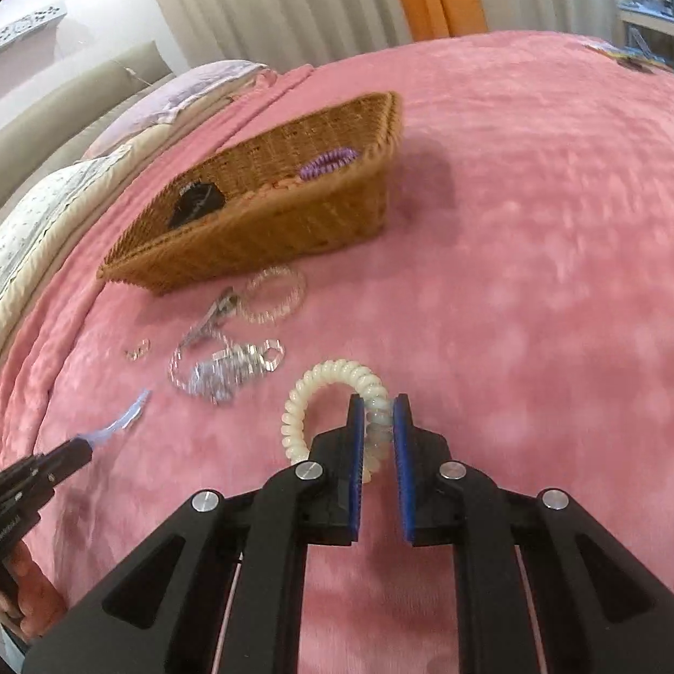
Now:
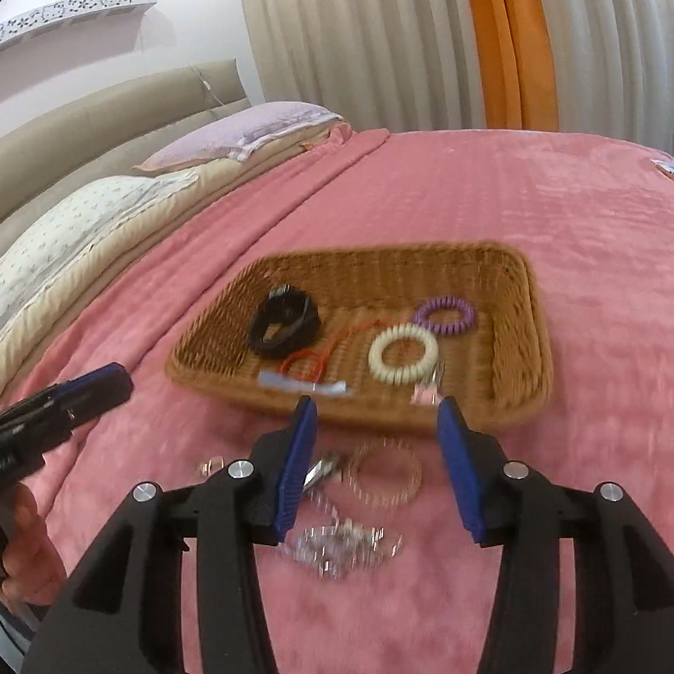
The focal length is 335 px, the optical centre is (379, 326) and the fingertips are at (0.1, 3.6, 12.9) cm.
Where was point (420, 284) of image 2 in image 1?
[311, 148]
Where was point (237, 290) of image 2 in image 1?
[157, 205]
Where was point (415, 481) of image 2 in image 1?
[299, 292]
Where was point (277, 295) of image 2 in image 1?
[186, 191]
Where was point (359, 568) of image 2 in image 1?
[246, 385]
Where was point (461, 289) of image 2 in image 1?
[348, 141]
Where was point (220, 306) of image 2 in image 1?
[142, 218]
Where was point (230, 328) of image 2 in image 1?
[153, 234]
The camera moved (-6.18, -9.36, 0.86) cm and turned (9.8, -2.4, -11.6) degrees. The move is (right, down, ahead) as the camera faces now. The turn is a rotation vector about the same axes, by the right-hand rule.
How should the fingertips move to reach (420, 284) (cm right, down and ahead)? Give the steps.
Same point in image 1: (311, 148)
Lens distortion: too large to triangulate
Depth ≈ 31.4 cm
Right of the camera = (x - centre x) * depth / focal length = (420 - 379) * 31.4 / 335 = 3.8 cm
Down from the camera = (y - centre y) * depth / focal length = (284 - 326) * 31.4 / 335 = -3.9 cm
Offset = (right, down, depth) - fingertips = (3.8, -3.9, 31.4) - (0.1, 3.6, 12.9) = (3.7, -7.5, 18.5) cm
Between the fingers? no
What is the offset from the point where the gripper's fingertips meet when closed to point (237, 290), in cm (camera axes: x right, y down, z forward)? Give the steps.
Same point in image 1: (157, 205)
Lens distortion: too large to triangulate
Depth ≈ 32.1 cm
Right of the camera ≈ -14.6 cm
Down from the camera ≈ -3.7 cm
Offset = (right, down, depth) - fingertips = (-14.6, -3.7, 32.1) - (0.1, 3.6, 12.9) = (-14.7, -7.3, 19.2) cm
Between the fingers? no
